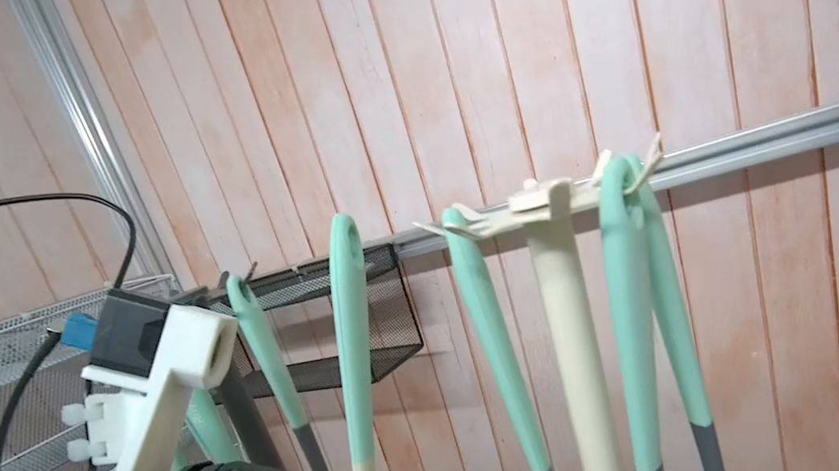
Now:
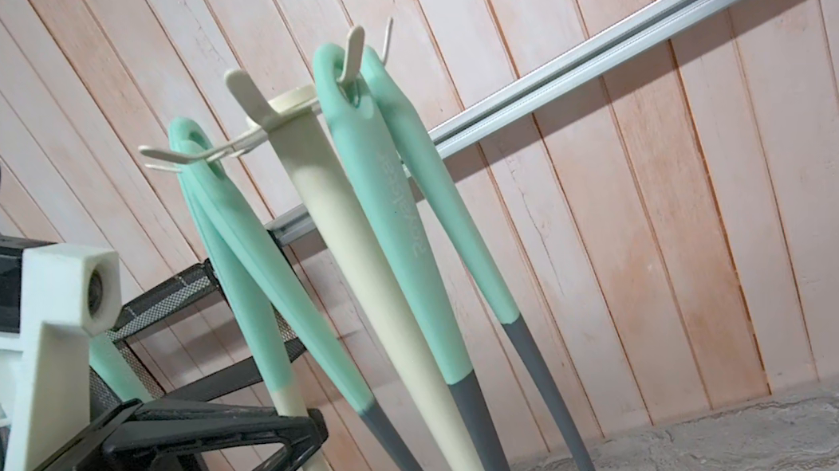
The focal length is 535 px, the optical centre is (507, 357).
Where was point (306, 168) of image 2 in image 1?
[551, 252]
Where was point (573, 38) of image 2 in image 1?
[724, 123]
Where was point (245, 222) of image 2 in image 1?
[486, 289]
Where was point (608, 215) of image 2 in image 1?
[722, 296]
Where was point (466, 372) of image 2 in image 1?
[656, 466]
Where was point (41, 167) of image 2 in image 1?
[190, 143]
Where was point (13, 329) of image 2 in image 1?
moved
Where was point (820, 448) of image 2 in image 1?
out of view
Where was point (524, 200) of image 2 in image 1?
hidden
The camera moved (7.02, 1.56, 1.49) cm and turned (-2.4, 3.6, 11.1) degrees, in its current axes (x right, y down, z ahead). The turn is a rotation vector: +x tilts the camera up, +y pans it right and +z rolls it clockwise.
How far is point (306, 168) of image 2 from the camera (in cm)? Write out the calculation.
Same point in image 1: (551, 252)
Lens distortion: small, but non-square pixels can throw off triangulation
Estimated depth ~ 19.5 cm
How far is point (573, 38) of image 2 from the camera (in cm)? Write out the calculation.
Same point in image 1: (724, 123)
Lens distortion: small, but non-square pixels can throw off triangulation
Estimated depth ~ 51.3 cm
